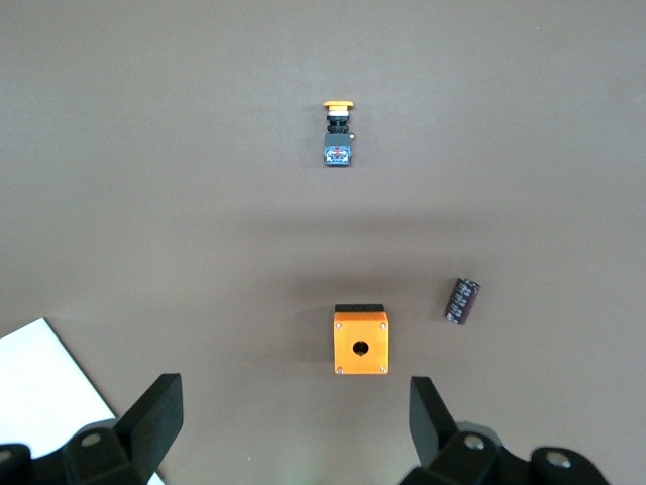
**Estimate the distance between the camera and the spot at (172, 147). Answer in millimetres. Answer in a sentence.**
The z-distance from the camera to the spot at (172, 147) is 541 mm.

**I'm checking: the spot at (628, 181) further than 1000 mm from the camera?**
no

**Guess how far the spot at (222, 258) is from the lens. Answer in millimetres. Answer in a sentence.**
The scene depth at the spot at (222, 258) is 575 mm.

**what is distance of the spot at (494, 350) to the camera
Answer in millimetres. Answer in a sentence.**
The depth of the spot at (494, 350) is 589 mm.

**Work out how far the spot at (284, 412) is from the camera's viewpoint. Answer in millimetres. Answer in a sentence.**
The spot at (284, 412) sits 631 mm from the camera.

